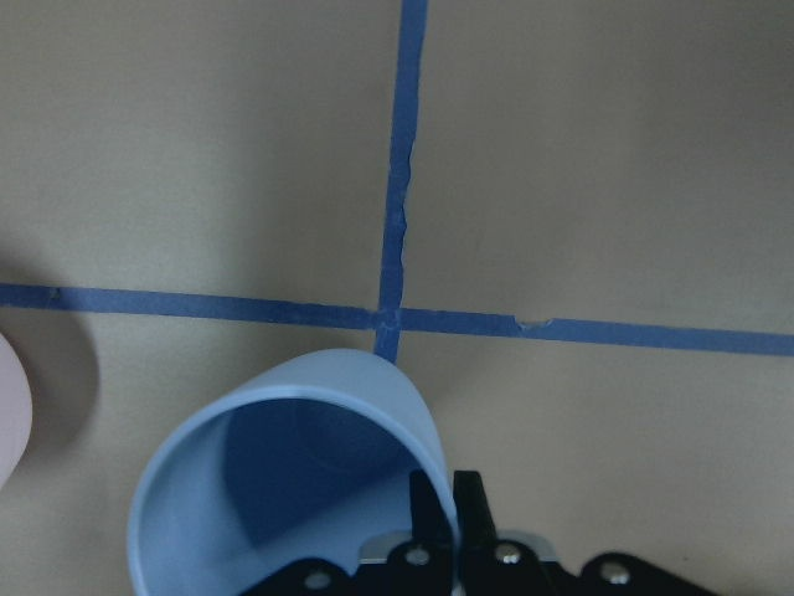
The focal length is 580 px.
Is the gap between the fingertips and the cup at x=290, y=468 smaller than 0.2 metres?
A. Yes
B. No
A
